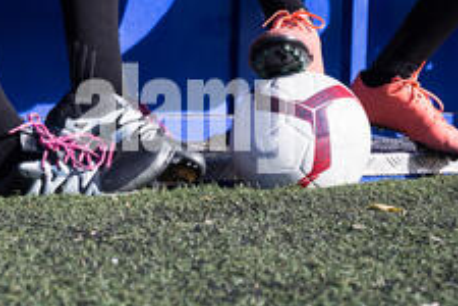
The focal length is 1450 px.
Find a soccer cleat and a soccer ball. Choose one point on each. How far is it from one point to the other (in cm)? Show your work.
Soccer cleat: at (70, 166), depth ~ 216.0 cm
Soccer ball: at (300, 133), depth ~ 230.2 cm
Gap in the image plane ~ 35.8 cm
Depth gap = 230.2 - 216.0 = 14.2 cm
Straight-line distance = sqrt(gap in the image plane**2 + depth gap**2) = sqrt(35.8**2 + 14.2**2) = 38.5 cm
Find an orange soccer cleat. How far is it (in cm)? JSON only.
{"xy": [416, 115], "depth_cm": 250.9}
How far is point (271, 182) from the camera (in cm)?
233.9
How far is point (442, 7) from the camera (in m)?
2.499
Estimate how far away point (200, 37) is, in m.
3.297
